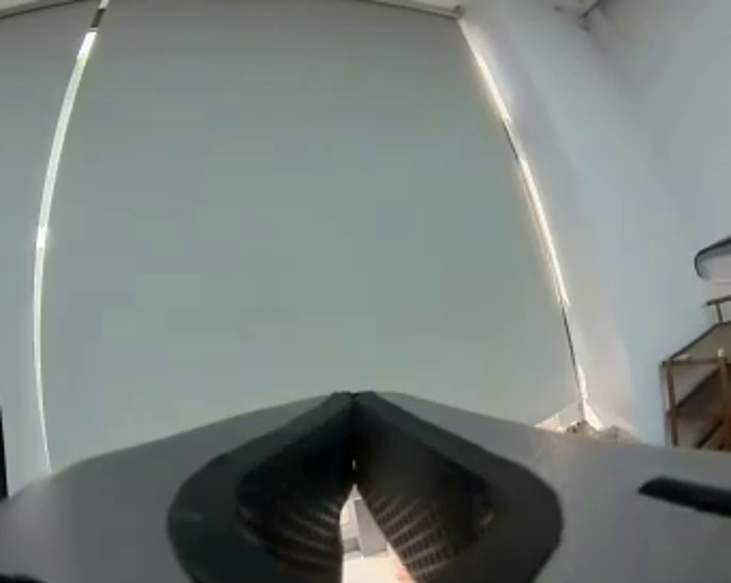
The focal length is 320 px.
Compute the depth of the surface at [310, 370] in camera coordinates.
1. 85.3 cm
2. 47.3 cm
1
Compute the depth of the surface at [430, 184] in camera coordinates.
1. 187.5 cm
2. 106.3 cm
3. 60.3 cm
2
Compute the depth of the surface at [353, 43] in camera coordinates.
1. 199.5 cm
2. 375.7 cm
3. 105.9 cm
3
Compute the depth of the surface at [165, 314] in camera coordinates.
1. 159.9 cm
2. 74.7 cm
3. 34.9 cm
2
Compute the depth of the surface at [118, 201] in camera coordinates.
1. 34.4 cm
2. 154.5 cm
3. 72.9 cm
3
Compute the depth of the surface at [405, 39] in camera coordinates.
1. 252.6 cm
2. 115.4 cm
2
